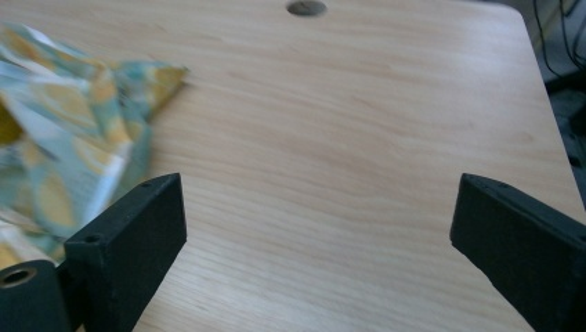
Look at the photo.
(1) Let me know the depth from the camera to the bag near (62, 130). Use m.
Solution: 0.195 m
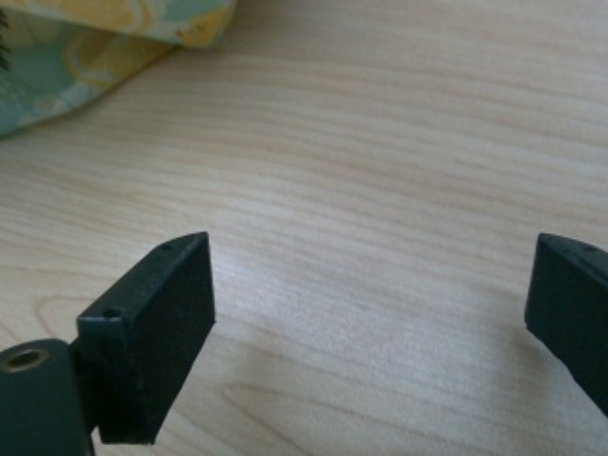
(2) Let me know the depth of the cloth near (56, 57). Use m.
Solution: 0.168 m
